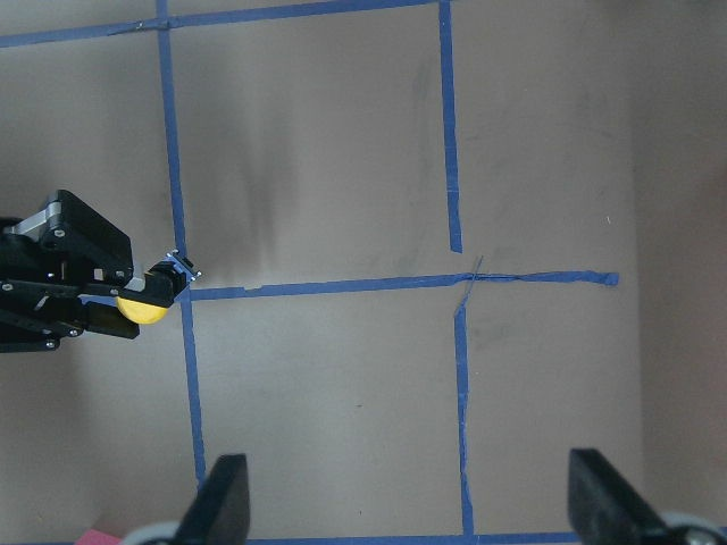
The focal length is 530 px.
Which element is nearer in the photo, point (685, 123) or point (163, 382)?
point (685, 123)

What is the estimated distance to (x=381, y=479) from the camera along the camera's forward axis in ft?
1.564

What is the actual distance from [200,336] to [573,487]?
0.391 meters

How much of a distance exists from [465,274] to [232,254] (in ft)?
0.673

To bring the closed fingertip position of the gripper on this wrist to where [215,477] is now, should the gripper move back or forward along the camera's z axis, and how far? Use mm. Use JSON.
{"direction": "back", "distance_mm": 30}

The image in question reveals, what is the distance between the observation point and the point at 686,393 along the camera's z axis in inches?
17.76

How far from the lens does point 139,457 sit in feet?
1.611

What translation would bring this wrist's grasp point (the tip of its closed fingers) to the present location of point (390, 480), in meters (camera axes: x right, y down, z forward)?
(0.011, 0.129, 0.316)

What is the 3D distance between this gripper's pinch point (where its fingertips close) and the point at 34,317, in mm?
263

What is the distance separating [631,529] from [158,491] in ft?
1.575

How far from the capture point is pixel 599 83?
43.3 cm

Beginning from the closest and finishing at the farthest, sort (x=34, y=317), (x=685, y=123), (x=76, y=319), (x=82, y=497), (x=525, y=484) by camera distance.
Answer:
(x=34, y=317)
(x=76, y=319)
(x=685, y=123)
(x=525, y=484)
(x=82, y=497)

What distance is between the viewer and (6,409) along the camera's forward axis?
49.6 cm

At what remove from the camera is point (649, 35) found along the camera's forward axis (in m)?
0.426

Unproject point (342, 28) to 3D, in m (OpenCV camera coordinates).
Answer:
(-0.019, -0.207, 0.443)

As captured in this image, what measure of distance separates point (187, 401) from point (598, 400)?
1.198 feet

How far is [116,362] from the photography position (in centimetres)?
48.4

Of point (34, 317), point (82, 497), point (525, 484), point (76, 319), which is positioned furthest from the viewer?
point (82, 497)

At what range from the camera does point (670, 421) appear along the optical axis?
0.454m

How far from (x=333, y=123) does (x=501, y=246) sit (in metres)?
0.178

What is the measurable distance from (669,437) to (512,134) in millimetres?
295

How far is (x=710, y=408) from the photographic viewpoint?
0.451m

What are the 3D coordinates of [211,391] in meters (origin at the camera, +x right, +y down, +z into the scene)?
(-0.139, 0.106, 0.480)

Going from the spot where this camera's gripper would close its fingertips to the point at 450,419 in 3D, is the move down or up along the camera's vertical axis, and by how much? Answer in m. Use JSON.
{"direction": "down", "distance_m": 0.071}

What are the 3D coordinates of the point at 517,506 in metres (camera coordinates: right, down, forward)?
(0.136, 0.208, 0.470)

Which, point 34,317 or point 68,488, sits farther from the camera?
point 68,488

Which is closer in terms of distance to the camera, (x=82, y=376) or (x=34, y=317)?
(x=34, y=317)
